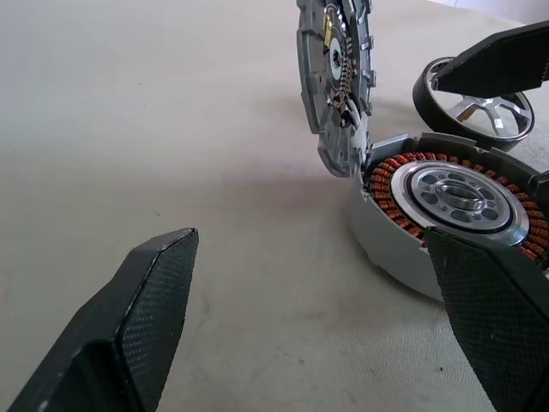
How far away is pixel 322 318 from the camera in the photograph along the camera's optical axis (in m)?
0.128

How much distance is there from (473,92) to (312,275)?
139 millimetres

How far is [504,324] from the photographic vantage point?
0.221 ft

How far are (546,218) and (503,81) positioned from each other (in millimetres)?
77

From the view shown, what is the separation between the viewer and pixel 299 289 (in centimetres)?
13.6

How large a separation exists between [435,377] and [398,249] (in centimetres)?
4.5

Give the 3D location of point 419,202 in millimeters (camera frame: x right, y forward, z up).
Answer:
(59, 138, 3)

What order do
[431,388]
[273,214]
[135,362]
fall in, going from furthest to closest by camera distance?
[273,214], [431,388], [135,362]

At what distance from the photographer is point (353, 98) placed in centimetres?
13.3

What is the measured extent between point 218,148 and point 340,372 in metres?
0.136

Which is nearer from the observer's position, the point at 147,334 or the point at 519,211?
the point at 147,334

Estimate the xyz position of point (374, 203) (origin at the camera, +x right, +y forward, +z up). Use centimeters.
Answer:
(3.9, 13.4, 0.2)

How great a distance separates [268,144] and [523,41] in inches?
5.51

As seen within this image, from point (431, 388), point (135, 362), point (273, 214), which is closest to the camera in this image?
point (135, 362)

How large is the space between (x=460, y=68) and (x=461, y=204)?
8.8cm

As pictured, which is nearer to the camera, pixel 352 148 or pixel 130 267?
pixel 130 267

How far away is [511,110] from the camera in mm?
215

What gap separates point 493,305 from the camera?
0.070 metres

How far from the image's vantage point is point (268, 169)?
18.9 centimetres

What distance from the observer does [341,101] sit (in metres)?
0.127

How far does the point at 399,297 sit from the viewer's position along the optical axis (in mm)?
138

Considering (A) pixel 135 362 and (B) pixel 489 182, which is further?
(B) pixel 489 182

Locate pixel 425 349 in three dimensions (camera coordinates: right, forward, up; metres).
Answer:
(0.055, 0.122, -0.052)
